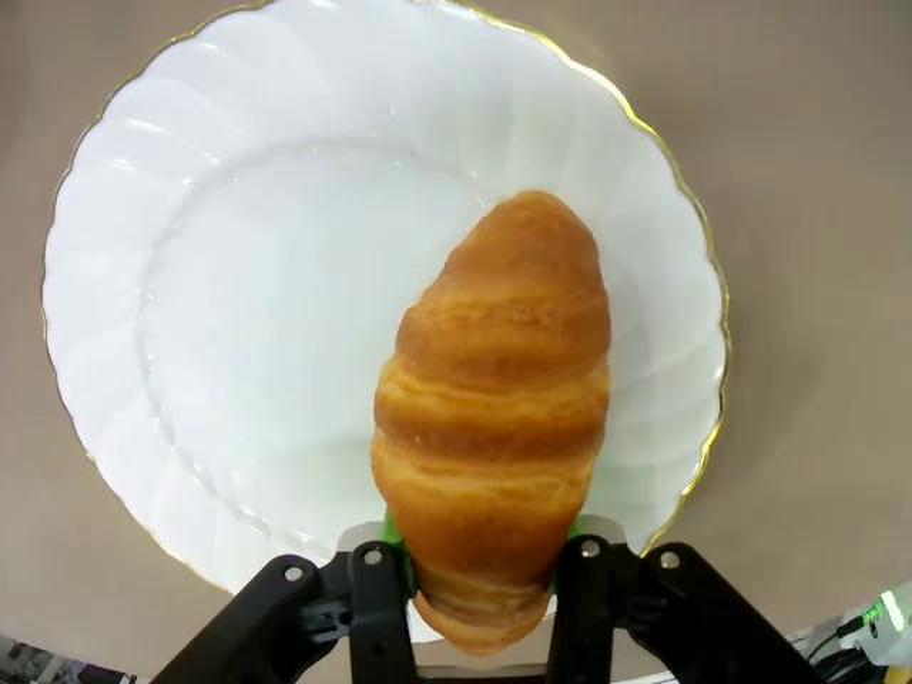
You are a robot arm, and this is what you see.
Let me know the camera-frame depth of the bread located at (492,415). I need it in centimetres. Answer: approximately 10.1 cm
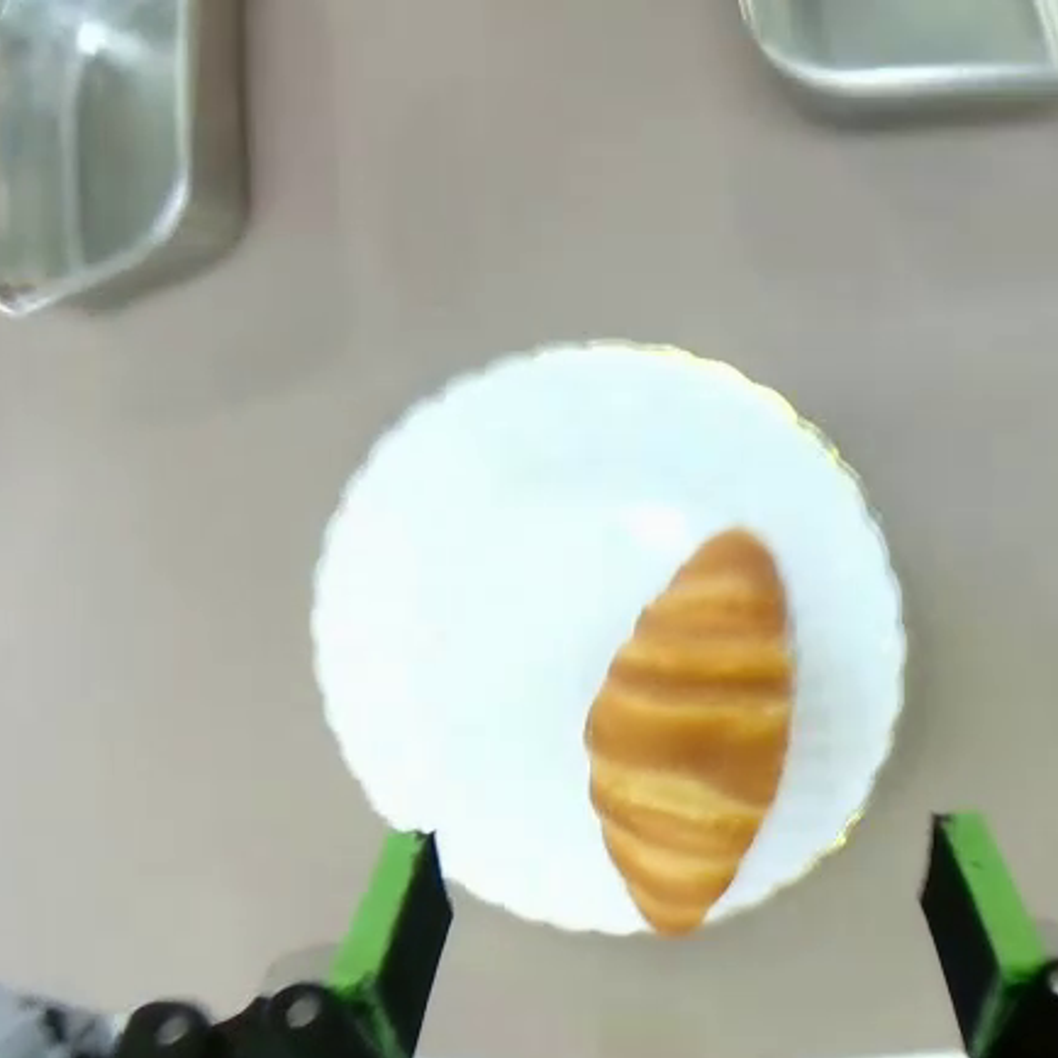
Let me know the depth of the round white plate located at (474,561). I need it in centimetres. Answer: approximately 31.7 cm
